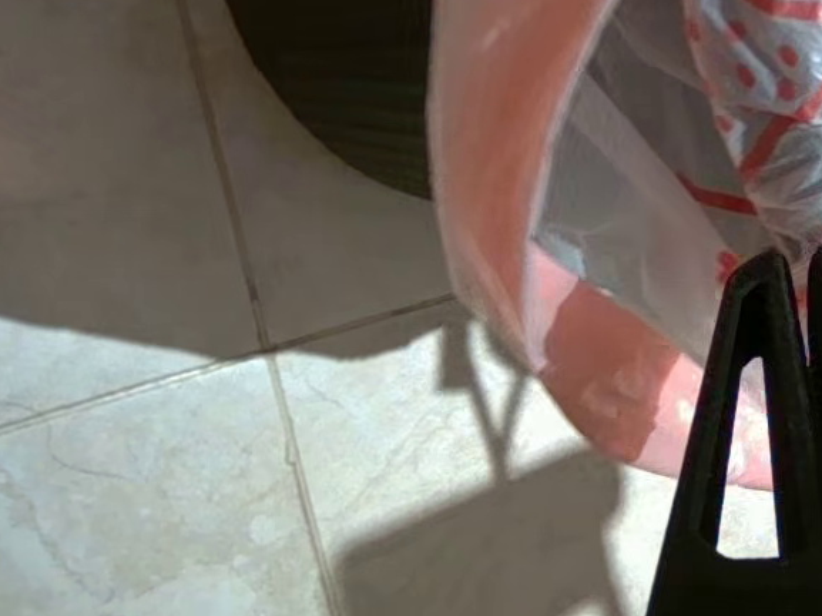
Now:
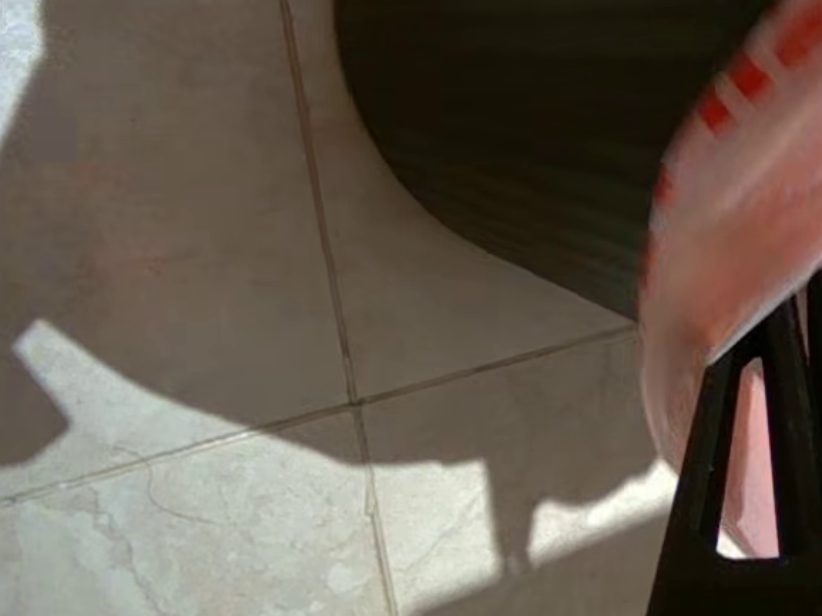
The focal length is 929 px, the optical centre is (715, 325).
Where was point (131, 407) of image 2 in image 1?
[22, 360]
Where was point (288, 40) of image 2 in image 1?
out of view
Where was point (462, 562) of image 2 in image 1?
[391, 508]
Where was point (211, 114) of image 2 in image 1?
[87, 47]
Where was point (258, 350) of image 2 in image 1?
[158, 296]
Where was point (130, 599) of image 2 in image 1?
[36, 559]
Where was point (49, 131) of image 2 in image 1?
out of view
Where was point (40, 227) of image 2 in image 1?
out of view
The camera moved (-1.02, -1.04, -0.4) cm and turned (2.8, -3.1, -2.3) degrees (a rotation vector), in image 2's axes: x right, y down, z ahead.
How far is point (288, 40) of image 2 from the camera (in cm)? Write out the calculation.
In image 1: out of view, so can't triangulate
Depth by eye: about 32.2 cm
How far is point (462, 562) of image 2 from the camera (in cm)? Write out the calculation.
In image 1: (391, 508)
Lens distortion: small
Without the rotation = (391, 508) rotated by (-2.8, 3.1, 2.3) degrees = (435, 540)
Shift in x = 435 - 462 = -27 px
Pixels from centre = 435 - 715 = -280 px
Depth = (focal length * move right - pixels from centre * move ahead) / shift = (929 * (-1.02) - (-280) * (-0.4)) / (-27) = (-947.58 - 112) / (-27) = -1059.58 / (-27) = 39.2 cm
